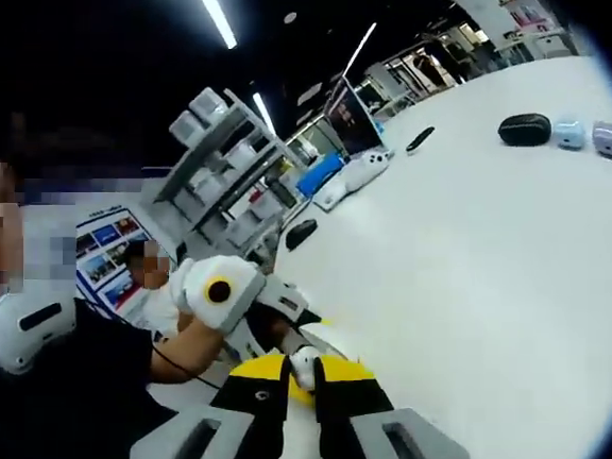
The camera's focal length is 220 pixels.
Estimate how far the surface at (436,384) lies from the surface at (386,128) in the physical scene. Use cm. Tell me briefly. Roughly 134.0 centimetres.
How far away does the surface at (240,162) sit from the point where this was shot, in cm? Tell me briefly. Roughly 211.5 centimetres.
In this picture, how far from the camera is the surface at (157,209), in cm? Tell me briefly. Somewhere near 210.4 centimetres.
What is the true 3D distance from the surface at (478,158) to the surface at (458,327), in cm? Tell me briefly. About 25.5 centimetres, straight-line.
When you look at this picture and think about how far things are from the camera, which would you say is nearer, the surface at (478,158) or the surface at (121,251)? Tell me briefly. That would be the surface at (478,158).
